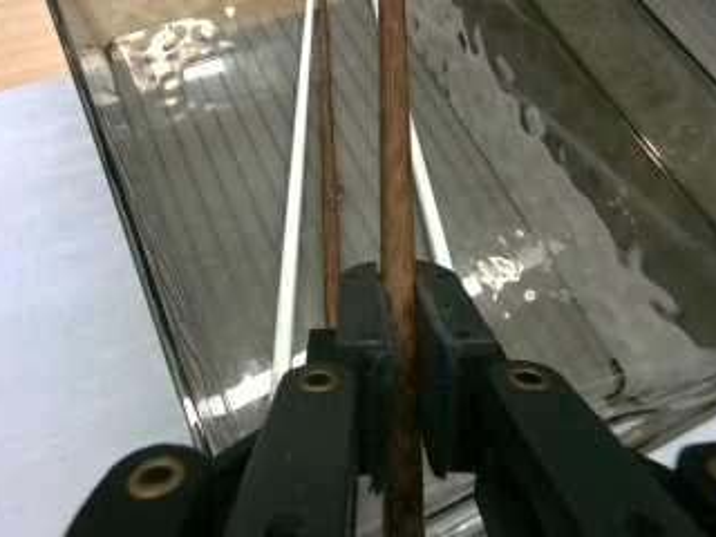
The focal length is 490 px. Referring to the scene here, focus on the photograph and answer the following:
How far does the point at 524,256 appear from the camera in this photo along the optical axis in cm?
21.4

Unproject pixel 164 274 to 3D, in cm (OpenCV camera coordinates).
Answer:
(-7.8, 0.2, 19.5)

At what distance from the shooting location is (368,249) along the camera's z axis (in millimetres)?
209

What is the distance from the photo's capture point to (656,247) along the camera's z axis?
6.35 inches

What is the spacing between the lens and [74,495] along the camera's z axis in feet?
0.543

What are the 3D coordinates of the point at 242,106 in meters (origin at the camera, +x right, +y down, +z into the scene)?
(-0.056, -0.078, 0.233)

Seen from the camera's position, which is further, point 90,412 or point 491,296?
point 491,296

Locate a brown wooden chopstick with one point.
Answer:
(394, 168)

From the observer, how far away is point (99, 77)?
0.218m

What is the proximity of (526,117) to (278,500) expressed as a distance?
0.609 ft

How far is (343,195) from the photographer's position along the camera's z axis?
0.715 ft

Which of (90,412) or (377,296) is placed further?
(90,412)

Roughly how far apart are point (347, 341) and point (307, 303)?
11.9cm

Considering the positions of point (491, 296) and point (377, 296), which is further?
point (491, 296)

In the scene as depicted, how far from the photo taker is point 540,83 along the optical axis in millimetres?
183

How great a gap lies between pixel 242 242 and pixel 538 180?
0.127 metres

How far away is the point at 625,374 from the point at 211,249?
178 mm

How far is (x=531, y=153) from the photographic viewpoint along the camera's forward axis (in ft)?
0.661
